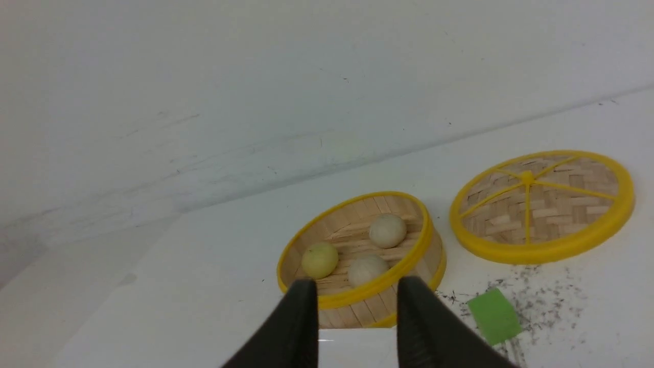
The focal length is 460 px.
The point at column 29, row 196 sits 147 cm from the camera.
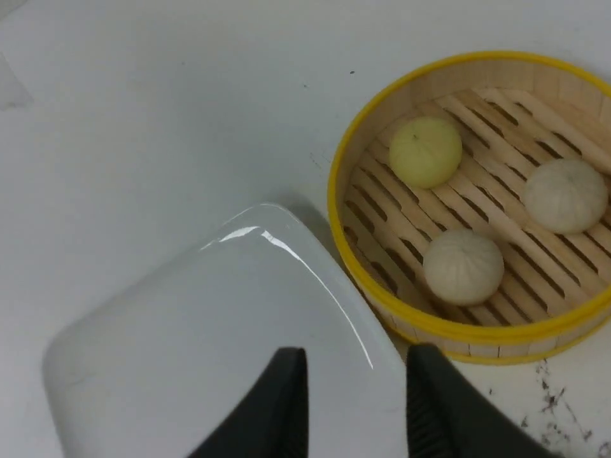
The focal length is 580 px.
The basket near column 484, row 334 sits 35 cm from the camera.
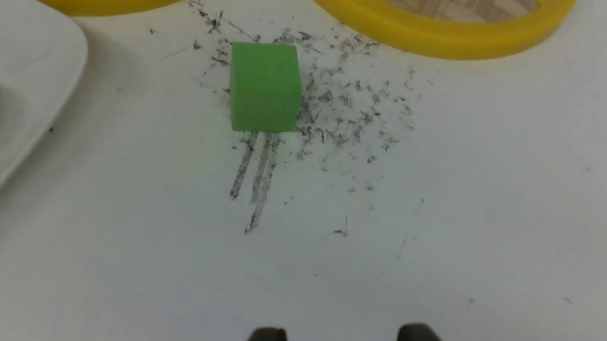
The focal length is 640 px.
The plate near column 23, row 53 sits 35 cm from the camera.
